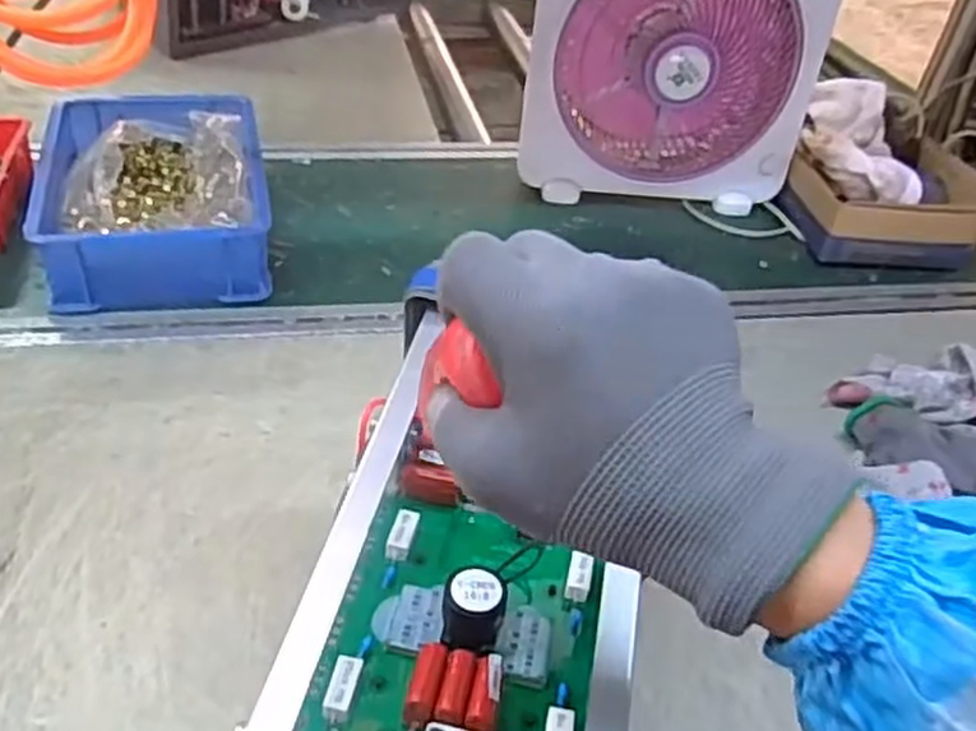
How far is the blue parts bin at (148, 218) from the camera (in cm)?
91.8
